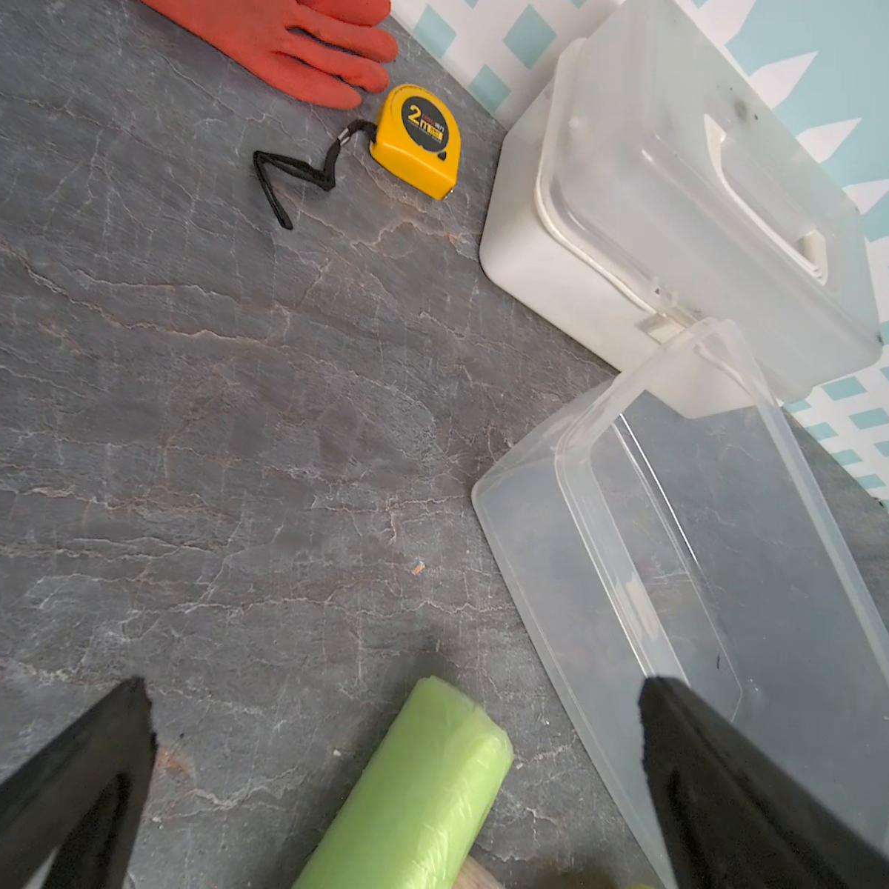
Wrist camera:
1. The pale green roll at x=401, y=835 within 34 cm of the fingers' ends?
Yes.
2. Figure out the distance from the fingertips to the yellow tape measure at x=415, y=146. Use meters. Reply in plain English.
Measured from the fingertips, the yellow tape measure at x=415, y=146 is 0.307 m away.
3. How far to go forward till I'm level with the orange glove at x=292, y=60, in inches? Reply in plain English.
Measured along the approach axis, the fingertips are short of the orange glove at x=292, y=60 by 11.9 in.
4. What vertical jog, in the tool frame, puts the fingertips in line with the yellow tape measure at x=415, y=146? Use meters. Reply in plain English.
For the arm to point straight at the yellow tape measure at x=415, y=146, its up/down shift in the gripper frame is 0.097 m up.
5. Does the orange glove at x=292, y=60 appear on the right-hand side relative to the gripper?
No.
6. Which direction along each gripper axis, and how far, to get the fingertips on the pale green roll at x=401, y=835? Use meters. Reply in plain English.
The TCP reaches the pale green roll at x=401, y=835 after a tool-frame translation of 0.004 m right, 0.140 m down and 0.048 m forward.
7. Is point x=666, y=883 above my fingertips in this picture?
No.
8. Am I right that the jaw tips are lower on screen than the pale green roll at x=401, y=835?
No.
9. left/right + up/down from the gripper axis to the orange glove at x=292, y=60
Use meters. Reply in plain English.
Aligning the claw with the orange glove at x=292, y=60 in the tool frame takes 0.059 m left and 0.140 m up.
